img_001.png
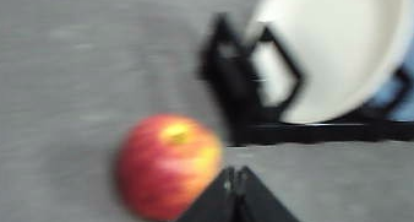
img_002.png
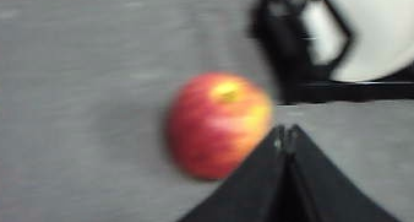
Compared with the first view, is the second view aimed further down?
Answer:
yes
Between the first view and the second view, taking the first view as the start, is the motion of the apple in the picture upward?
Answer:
yes
